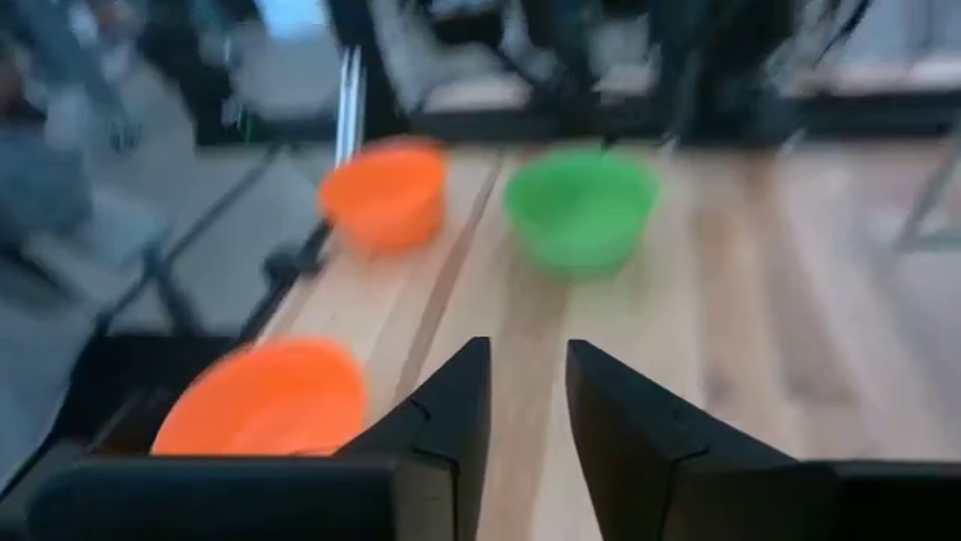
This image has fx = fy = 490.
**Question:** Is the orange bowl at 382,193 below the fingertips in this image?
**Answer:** No

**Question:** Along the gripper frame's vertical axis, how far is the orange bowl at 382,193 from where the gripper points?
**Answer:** 1.4 inches down

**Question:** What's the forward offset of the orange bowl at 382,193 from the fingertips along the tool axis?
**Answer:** 14.7 inches

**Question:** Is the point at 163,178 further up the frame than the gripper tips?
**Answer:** Yes

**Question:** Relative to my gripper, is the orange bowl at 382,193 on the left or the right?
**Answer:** Left

